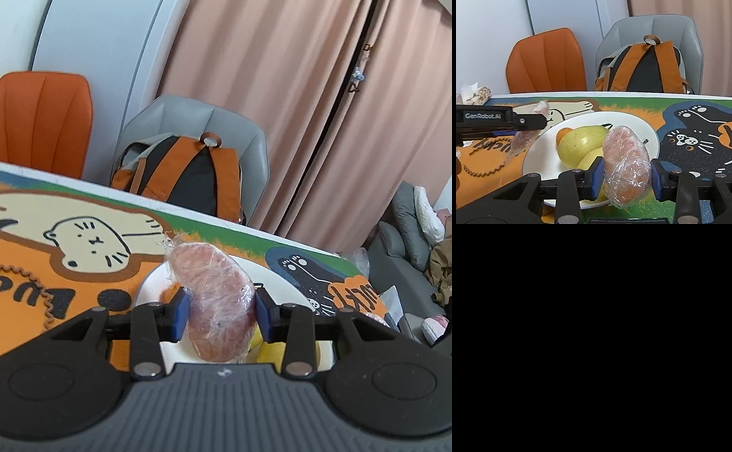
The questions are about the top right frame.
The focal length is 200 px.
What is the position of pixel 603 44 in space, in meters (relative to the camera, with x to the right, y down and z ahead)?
(0.035, -0.302, 0.880)

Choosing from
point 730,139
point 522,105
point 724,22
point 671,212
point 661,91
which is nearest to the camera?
point 671,212

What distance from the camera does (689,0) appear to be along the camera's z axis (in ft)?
3.713

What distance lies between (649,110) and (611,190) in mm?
316

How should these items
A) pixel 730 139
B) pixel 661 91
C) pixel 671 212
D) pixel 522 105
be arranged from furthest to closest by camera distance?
pixel 661 91 → pixel 522 105 → pixel 730 139 → pixel 671 212

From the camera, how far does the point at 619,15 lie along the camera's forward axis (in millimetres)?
1170

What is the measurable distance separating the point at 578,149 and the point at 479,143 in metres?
0.341

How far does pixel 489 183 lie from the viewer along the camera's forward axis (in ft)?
1.073

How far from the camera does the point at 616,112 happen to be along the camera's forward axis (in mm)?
359

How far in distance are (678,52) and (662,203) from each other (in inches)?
24.14

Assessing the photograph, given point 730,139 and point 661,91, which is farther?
point 661,91

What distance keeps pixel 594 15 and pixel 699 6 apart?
2.399ft

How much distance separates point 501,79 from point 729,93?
161.0 cm

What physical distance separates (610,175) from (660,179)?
0.131 ft

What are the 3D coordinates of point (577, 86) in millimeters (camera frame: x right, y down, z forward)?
(-93, -142, 1126)

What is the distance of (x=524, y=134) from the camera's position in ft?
0.725

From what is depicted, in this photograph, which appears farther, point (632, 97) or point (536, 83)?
point (536, 83)

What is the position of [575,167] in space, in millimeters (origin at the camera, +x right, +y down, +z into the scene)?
(-27, 77, 276)

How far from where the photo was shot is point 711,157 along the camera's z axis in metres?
0.262

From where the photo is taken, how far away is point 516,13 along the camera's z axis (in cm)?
112.5

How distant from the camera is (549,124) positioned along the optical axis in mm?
464

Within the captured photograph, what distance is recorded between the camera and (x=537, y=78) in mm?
1173

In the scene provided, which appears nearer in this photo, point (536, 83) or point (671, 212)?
point (671, 212)
